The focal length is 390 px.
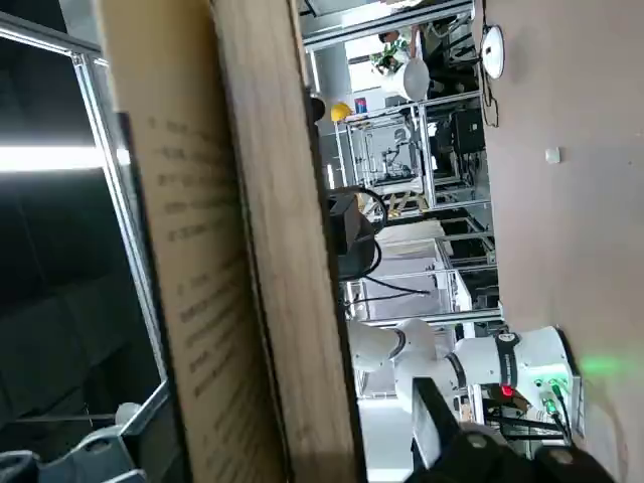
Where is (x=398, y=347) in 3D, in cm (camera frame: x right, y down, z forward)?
(18.4, 25.4, 94.5)

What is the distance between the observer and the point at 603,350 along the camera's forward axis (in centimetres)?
71.7

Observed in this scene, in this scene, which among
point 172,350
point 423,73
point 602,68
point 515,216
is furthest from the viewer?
point 515,216

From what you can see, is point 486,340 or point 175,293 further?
point 486,340

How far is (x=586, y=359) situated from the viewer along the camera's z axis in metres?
0.80

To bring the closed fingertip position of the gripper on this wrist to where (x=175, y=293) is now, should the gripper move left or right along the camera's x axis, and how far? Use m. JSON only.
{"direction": "left", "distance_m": 0.020}

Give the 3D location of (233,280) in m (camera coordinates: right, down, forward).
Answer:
(-0.023, 0.010, 0.102)

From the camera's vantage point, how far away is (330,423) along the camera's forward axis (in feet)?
0.33

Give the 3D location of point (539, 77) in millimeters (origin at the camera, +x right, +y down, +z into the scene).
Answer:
(476, -363, 849)

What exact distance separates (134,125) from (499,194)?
1.44 m

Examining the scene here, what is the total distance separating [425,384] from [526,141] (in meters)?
1.03

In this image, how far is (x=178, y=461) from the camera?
0.13 meters

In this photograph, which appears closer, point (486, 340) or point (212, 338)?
point (212, 338)

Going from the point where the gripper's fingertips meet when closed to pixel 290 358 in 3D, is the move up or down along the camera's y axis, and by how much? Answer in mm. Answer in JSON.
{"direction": "up", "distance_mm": 25}

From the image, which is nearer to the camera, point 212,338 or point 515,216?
point 212,338

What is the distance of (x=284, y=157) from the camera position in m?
0.09

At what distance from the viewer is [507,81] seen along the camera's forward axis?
1.08 metres

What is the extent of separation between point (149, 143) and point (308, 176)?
0.04 metres

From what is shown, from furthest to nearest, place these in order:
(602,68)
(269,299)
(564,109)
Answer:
(564,109) > (602,68) > (269,299)

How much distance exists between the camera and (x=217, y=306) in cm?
9.2

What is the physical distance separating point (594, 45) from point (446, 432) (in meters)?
0.74

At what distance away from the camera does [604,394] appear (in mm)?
736

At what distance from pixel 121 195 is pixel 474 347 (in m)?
1.06

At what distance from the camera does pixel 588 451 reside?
0.85m

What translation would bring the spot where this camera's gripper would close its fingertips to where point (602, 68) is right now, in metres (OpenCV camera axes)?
(0.439, -0.324, 0.441)

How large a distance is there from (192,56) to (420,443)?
0.13 meters

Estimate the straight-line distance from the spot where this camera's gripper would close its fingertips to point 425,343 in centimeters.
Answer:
85.4
